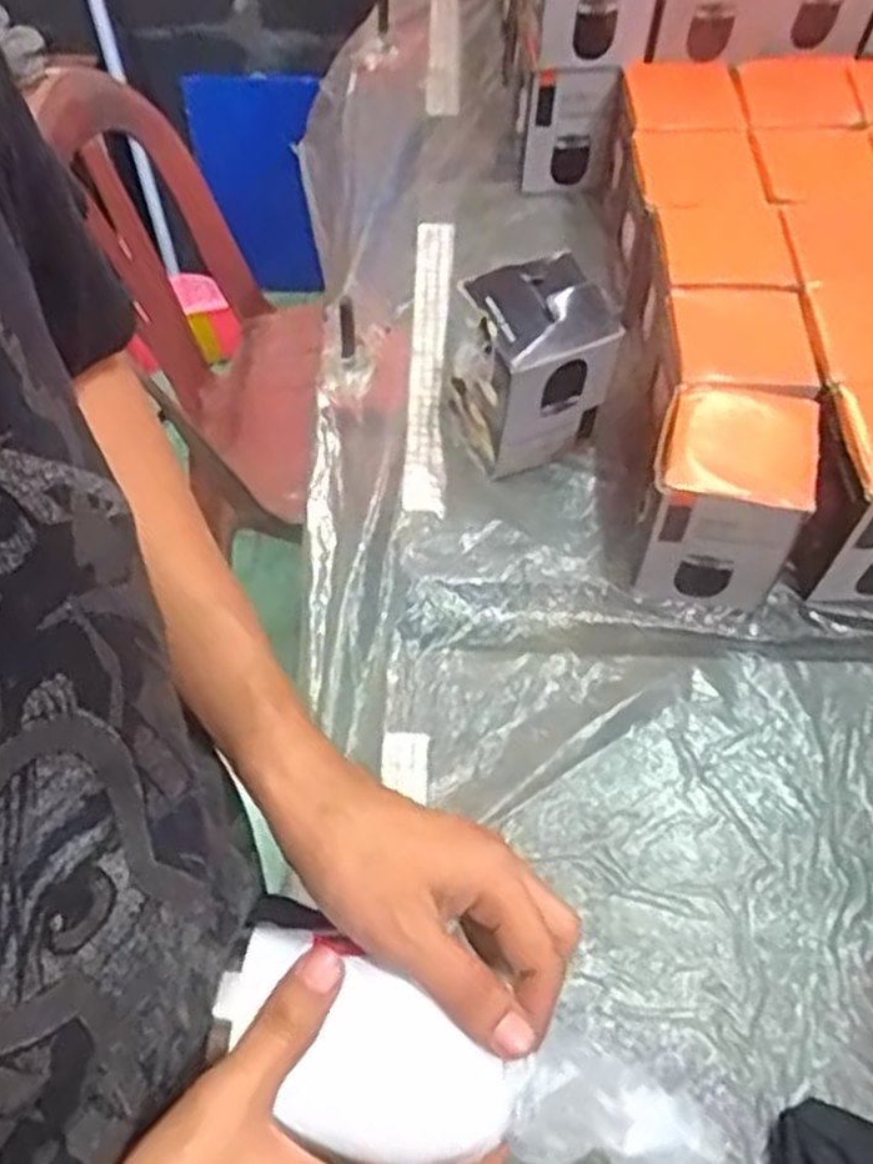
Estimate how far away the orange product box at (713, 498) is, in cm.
66.4
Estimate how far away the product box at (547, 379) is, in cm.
72.6
